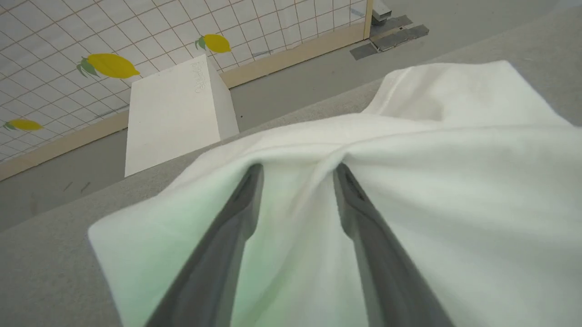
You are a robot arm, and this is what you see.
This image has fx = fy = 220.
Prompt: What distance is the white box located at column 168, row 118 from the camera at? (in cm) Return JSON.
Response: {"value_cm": 50.4}

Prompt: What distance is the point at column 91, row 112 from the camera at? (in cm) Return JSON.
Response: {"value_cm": 61.2}

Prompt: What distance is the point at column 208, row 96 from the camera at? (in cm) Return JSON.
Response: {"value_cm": 50.8}

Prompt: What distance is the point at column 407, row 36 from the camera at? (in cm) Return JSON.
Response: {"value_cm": 68.0}

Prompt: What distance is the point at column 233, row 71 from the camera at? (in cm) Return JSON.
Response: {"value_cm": 64.9}

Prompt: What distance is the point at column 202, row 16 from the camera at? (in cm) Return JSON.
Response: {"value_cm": 49.7}

